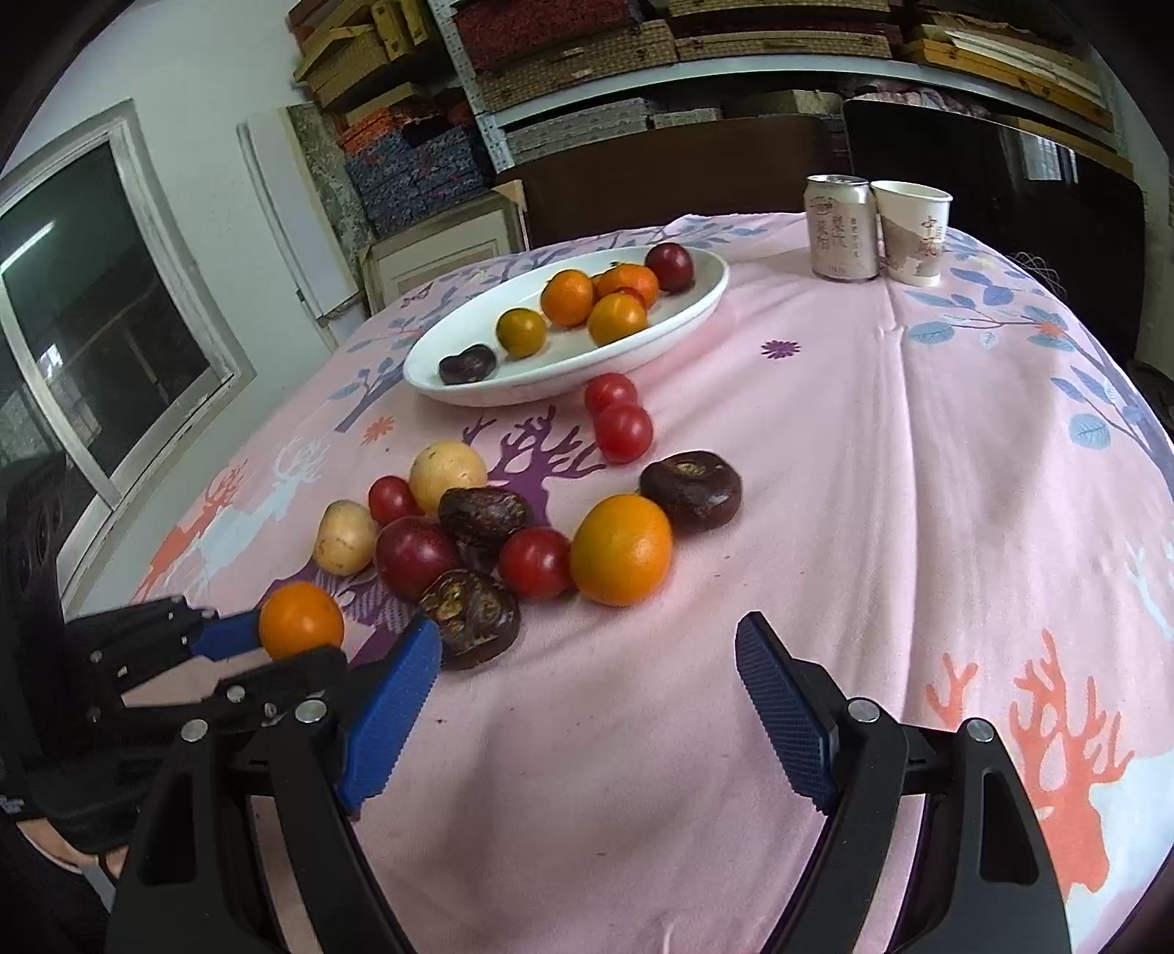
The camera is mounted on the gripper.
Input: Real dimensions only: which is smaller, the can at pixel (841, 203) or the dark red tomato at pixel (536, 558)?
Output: the dark red tomato
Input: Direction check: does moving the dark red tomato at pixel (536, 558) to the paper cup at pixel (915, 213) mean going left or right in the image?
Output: right
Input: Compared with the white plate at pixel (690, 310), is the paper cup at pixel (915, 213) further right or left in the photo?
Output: right
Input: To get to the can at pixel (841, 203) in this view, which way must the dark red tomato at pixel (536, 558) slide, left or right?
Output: right
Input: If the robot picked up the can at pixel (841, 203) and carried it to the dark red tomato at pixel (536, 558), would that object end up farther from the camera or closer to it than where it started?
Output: closer
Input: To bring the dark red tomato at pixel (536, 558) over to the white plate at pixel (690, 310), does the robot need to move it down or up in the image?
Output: up
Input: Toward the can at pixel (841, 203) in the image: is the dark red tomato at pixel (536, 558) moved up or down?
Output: up
